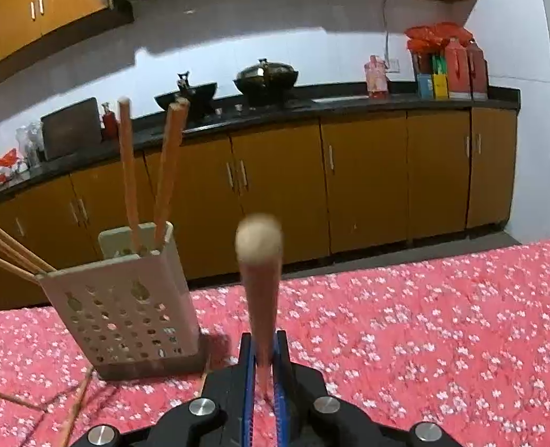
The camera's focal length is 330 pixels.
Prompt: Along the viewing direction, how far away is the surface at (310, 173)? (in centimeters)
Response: 143 centimeters

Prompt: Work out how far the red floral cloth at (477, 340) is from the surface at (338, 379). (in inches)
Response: 6 inches

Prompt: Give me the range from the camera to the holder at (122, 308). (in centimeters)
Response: 26 centimeters

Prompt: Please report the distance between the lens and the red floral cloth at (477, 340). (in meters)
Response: 0.29 meters

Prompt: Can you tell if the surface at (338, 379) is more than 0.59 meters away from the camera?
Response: no

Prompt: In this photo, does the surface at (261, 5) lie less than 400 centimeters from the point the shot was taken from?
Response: yes

